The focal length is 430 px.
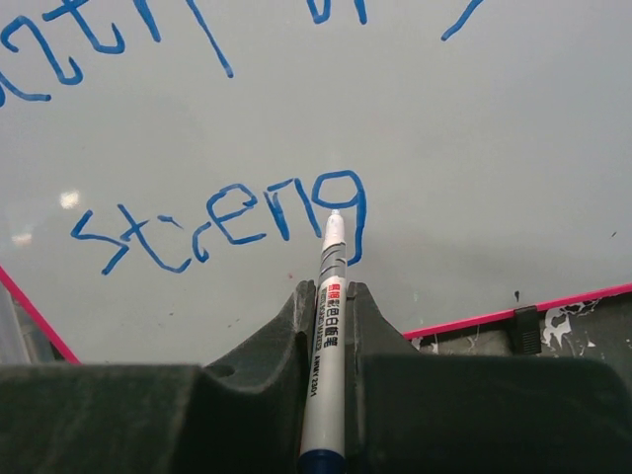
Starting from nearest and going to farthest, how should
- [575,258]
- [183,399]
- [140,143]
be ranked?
1. [183,399]
2. [140,143]
3. [575,258]

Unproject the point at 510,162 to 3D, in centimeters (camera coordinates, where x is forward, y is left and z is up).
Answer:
(20.1, -9.5, 3.6)

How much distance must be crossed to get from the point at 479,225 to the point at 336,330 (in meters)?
0.14

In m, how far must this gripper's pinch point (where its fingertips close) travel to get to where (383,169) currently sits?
0.08

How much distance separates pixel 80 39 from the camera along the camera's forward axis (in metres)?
0.18

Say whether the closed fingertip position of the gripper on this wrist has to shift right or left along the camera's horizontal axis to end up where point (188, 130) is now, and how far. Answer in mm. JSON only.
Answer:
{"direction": "left", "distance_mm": 64}

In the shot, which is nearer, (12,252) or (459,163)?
(459,163)

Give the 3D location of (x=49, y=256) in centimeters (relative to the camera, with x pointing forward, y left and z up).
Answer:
(23.8, 13.9, -1.0)

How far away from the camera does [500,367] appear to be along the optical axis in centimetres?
3.2

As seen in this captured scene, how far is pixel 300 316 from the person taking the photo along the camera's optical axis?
4.20 inches

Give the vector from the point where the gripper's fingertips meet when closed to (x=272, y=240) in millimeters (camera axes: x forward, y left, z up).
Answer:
(79, 29, 17)

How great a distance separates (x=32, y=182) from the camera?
0.22 m

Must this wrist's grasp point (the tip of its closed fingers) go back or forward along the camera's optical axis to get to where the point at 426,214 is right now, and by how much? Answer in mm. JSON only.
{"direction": "forward", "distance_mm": 68}

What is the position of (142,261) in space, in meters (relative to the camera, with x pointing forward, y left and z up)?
(0.238, 0.092, -0.013)

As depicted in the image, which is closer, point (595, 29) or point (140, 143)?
point (595, 29)

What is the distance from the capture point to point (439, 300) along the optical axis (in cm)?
24.4

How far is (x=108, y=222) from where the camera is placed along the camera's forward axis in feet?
0.74

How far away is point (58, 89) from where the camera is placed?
19.4 cm

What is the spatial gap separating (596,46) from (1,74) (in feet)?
0.83

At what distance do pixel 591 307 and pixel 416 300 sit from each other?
0.12m

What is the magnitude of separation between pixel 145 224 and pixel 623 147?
24.1cm

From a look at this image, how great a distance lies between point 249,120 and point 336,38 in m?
0.05

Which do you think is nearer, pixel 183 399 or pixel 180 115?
pixel 183 399

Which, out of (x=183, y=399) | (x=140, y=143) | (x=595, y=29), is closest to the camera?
(x=183, y=399)

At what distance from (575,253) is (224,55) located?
0.20 meters

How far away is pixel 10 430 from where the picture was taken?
0.03m

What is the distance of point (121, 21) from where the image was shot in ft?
0.59
